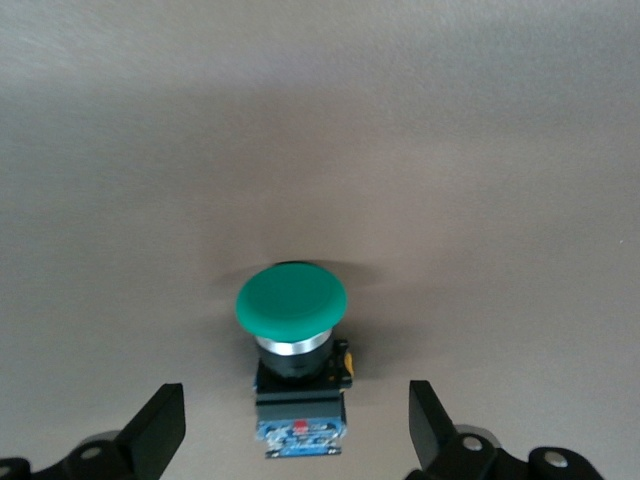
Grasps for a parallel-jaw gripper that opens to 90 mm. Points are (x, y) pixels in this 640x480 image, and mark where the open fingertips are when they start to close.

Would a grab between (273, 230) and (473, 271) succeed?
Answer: No

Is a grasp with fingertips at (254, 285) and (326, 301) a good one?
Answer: No

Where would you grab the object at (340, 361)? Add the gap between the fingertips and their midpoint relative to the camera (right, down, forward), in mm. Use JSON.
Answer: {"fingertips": [[231, 357], [378, 348]], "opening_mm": 61, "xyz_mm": [-8, 45, 160]}

